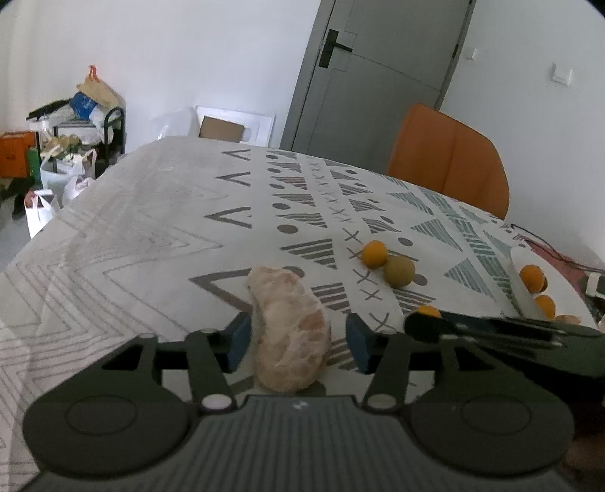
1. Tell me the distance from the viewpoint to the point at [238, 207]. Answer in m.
Its depth is about 0.262 meters.
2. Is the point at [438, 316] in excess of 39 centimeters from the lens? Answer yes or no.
No
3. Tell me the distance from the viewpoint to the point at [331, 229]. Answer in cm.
The camera is 26.4 centimeters from the point at [331, 229].
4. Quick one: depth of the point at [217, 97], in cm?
Maybe 136.0 centimeters.
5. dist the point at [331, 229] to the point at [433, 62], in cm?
I get 169.0 centimeters.
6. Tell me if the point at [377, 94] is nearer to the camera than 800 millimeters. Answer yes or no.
No
